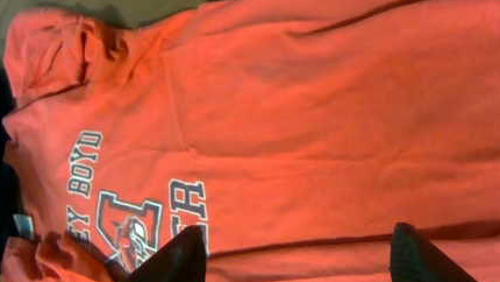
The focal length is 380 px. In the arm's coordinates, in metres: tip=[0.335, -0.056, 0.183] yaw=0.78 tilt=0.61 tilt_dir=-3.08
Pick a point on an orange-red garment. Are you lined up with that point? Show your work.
Orange-red garment: pixel (429, 90)
Spot straight below the gripper: (424, 154)
Error right in the picture ≈ 0.003 m
Error up in the picture ≈ 0.045 m
Picture right, in the arm's axes = (cos(yaw), sin(yaw)) = (cos(0.78), sin(0.78)) = (0.711, 0.703)
Picture up, in the arm's axes = (-sin(yaw), cos(yaw)) = (-0.703, 0.711)
Move = error right * picture right + error up * picture up = 0.003 * (0.711, 0.703) + 0.045 * (-0.703, 0.711) = (-0.030, 0.034) m
Target = tip + move = (0.335, -0.056) + (-0.030, 0.034) = (0.305, -0.022) m
Length of the move = sqrt((-0.030)^2 + 0.034^2) = 0.045 m
Lined up (within 0.02 m)? 0.045 >= 0.02, so no
